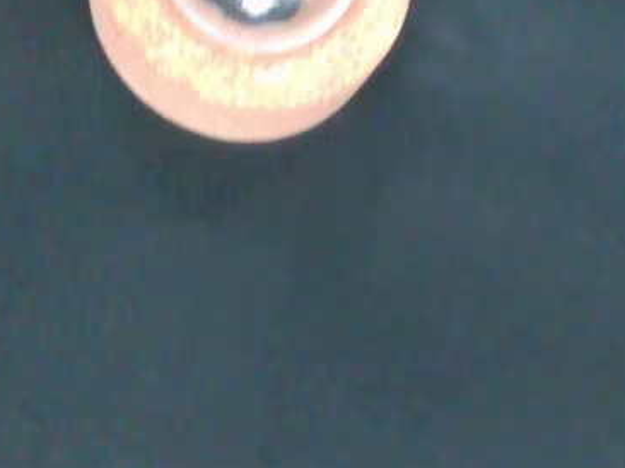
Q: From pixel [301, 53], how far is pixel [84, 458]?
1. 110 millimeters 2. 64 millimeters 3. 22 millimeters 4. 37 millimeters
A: 1
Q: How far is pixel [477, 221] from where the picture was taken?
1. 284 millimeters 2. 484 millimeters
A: 1
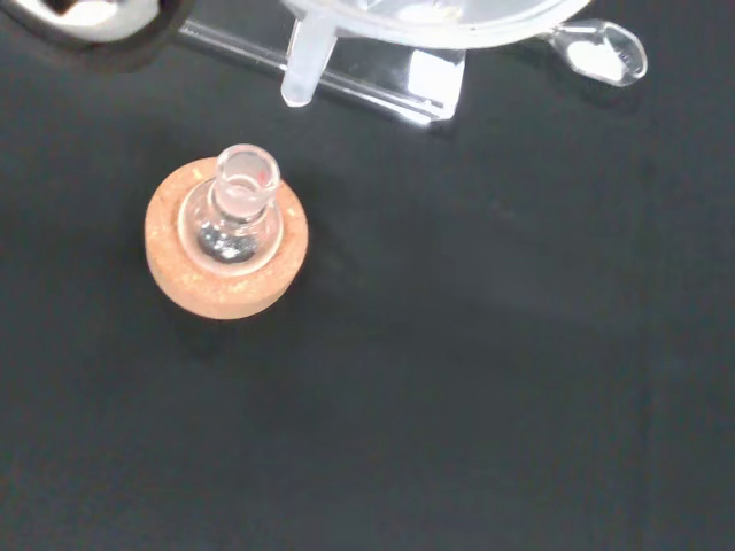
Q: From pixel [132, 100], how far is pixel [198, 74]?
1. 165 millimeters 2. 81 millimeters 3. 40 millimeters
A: 3
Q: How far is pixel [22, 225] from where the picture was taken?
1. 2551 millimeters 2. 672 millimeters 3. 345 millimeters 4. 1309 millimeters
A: 3
